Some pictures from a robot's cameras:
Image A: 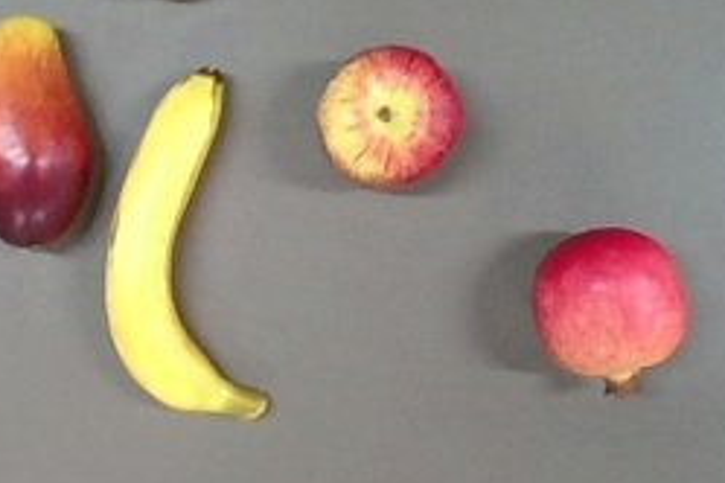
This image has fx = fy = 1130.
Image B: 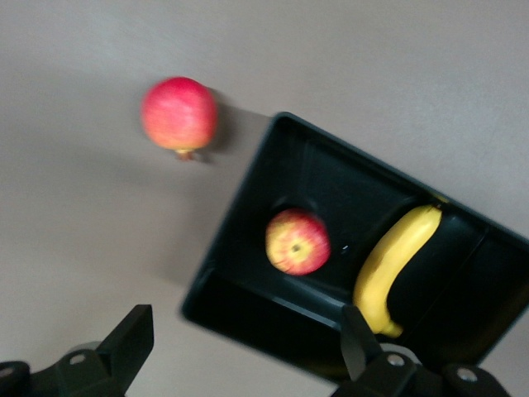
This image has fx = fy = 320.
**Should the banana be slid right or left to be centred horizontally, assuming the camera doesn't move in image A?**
right

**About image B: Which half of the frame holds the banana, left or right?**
right

